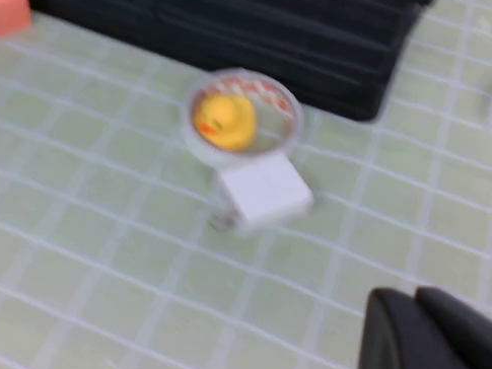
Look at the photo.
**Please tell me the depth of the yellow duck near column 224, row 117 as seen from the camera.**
44.5 centimetres from the camera.

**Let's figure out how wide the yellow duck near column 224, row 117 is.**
Close to 4.8 centimetres.

